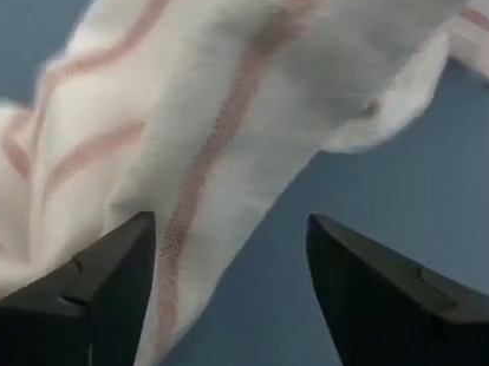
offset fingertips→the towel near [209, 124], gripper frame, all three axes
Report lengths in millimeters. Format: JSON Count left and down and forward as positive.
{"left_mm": 8, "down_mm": -28, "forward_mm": 7}
